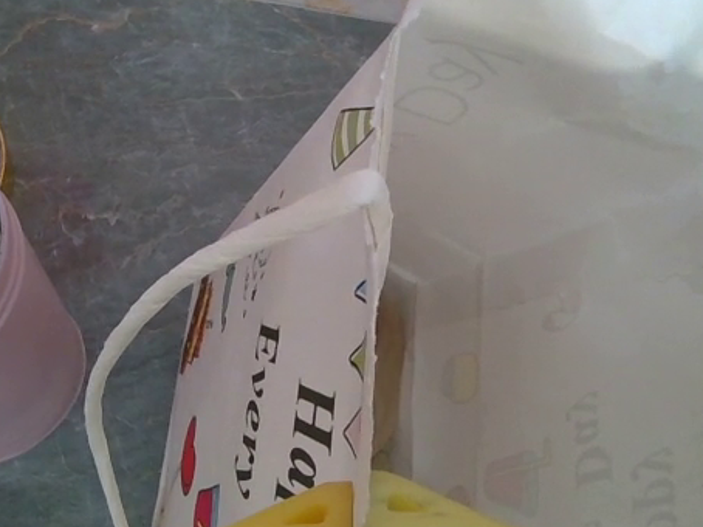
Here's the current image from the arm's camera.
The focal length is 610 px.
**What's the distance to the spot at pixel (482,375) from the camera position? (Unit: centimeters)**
It's about 23 cm away.

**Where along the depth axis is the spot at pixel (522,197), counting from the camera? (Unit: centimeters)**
The depth is 19 cm.

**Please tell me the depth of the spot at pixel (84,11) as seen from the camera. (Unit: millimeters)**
The camera is 467 mm from the spot at pixel (84,11).

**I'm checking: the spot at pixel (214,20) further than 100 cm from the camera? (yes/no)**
No.

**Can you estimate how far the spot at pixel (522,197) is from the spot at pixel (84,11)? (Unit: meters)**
Just about 0.41 m.

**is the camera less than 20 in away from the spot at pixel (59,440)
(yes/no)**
Yes.

